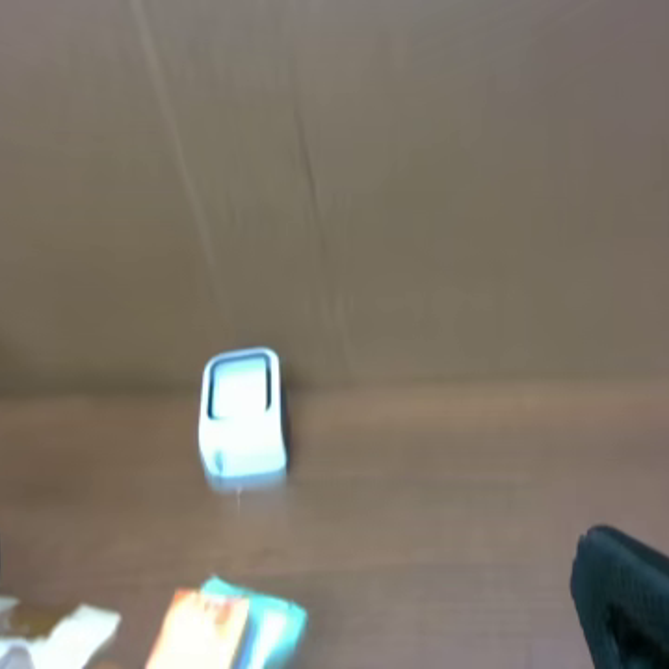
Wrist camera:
- For the orange packet, what's the left/right correction for the gripper? Tell me briefly.
- Probably 5.1 cm to the left.
- the depth at the orange packet? Tell me briefly.
- About 35.8 cm.
- From the gripper's perspective, how far above or below its aim is the orange packet? Answer in a sentence.
- You need 23.6 cm down.
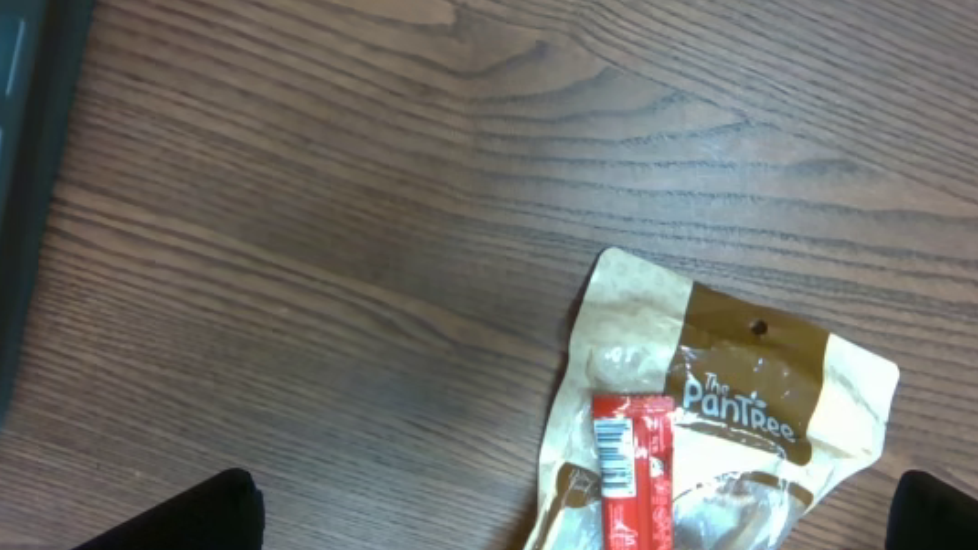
- For the snack bag @ (777, 390), what's the left/right correction for the gripper? Tell me briefly.
- Probably 9.2 cm to the right.
- the depth at the red stick pack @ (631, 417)? Tell me briefly.
- About 24.4 cm.
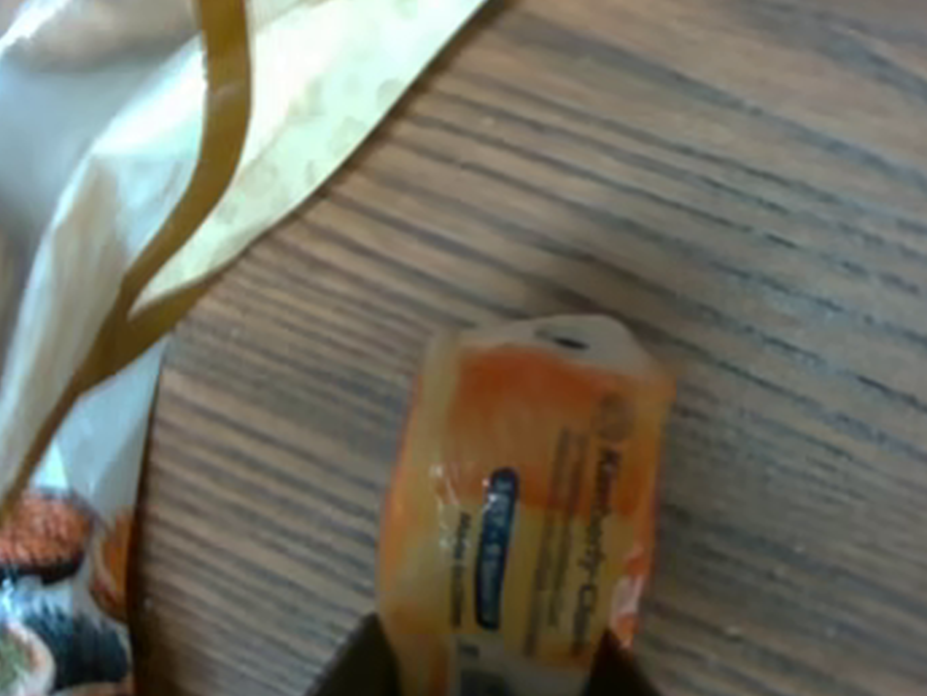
- For the snack bag @ (518, 513), what's the left/right correction for the gripper? Tell me briefly.
- Probably 0.2 cm to the right.
- the depth at the snack bag @ (518, 513)? Tell me briefly.
- About 7.5 cm.
